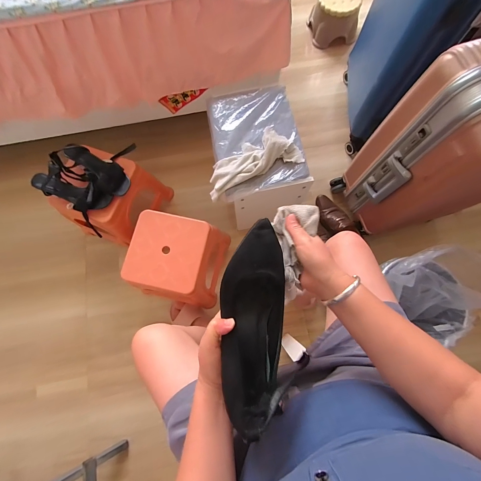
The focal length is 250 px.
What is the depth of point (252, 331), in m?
0.265
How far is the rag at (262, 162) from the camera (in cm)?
67.7
